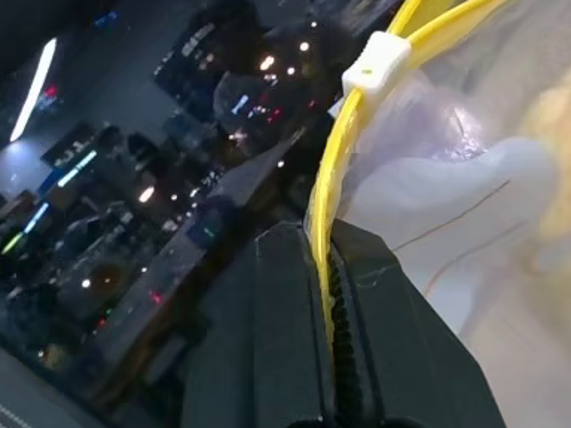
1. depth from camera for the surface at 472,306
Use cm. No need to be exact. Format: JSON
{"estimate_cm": 12}
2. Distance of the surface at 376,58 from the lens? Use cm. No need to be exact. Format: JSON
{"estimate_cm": 9}
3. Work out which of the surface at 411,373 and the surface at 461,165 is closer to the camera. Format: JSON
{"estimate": "surface at 411,373"}
